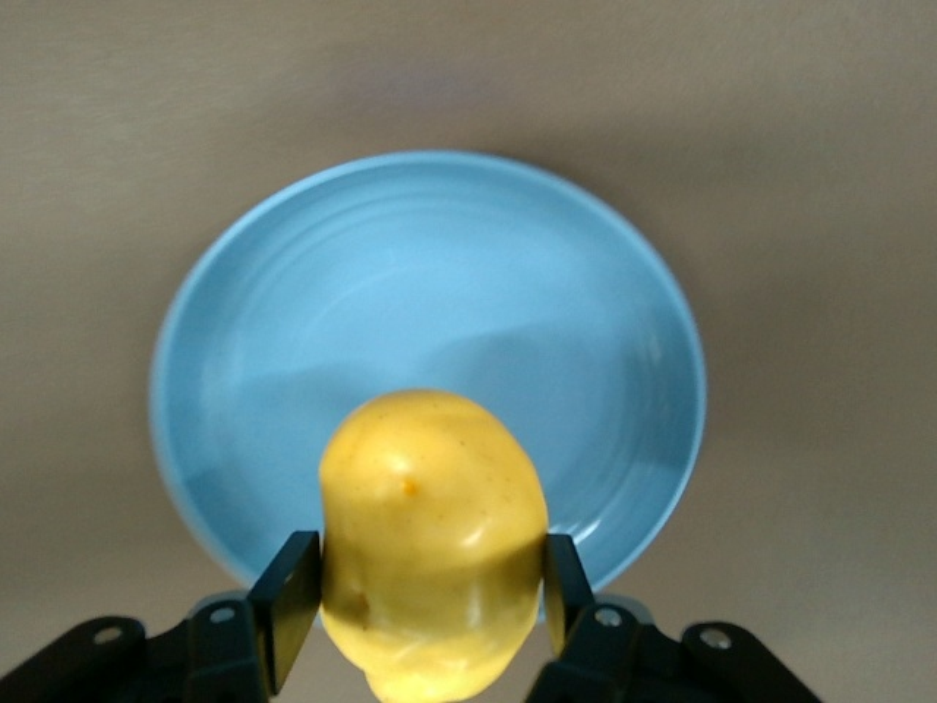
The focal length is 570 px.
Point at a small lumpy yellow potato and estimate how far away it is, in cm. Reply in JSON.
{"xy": [432, 539], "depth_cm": 13.8}
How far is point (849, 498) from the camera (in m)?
0.26
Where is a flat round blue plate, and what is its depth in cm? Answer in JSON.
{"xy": [599, 308], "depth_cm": 21.0}
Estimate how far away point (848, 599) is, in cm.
27.7
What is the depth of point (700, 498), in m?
0.25
